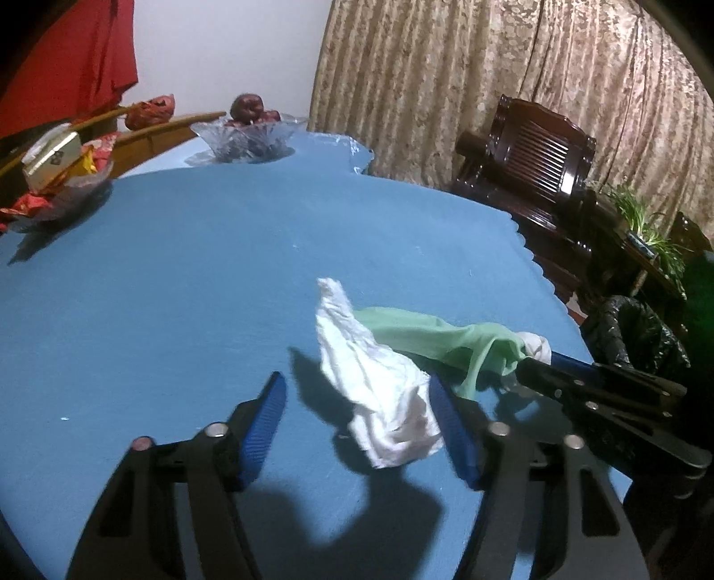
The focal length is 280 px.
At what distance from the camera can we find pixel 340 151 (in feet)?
2.093

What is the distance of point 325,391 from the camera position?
0.513 ft

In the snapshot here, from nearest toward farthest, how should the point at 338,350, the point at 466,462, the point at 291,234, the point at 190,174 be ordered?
1. the point at 466,462
2. the point at 338,350
3. the point at 291,234
4. the point at 190,174

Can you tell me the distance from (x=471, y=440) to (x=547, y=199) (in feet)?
5.934

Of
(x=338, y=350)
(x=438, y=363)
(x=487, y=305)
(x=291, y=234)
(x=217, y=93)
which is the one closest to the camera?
(x=338, y=350)

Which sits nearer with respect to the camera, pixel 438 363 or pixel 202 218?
pixel 438 363

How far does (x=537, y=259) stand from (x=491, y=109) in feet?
3.769

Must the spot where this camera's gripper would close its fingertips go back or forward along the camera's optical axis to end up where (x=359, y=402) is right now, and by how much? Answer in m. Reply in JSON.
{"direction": "back", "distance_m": 0.018}

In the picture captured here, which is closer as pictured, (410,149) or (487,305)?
(487,305)

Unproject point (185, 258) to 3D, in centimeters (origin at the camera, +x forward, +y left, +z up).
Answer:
(22.6, 16.6, 4.4)

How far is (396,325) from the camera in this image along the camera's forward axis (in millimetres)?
170

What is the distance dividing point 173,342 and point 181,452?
127mm

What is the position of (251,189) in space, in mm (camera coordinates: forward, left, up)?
(355, 155, 167)

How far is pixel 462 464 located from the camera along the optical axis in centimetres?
6.8

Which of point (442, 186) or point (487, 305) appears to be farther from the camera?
point (442, 186)

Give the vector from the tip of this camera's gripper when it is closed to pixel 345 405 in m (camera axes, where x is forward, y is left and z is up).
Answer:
(0.020, 0.006, -0.025)

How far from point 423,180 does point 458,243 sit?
190.8cm

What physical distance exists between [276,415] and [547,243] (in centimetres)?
132.2

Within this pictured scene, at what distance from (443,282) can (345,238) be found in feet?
0.370

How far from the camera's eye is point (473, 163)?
1098mm

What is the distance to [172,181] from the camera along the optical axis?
1.167 feet

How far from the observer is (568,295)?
102.5cm

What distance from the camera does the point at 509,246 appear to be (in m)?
0.352

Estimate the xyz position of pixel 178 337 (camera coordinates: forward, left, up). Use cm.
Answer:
(16.3, 12.6, -2.4)

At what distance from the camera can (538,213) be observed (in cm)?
115.7

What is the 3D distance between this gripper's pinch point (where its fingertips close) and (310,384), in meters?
0.041

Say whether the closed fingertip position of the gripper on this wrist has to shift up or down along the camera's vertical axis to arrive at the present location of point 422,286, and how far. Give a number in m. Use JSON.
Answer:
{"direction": "up", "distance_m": 0.050}
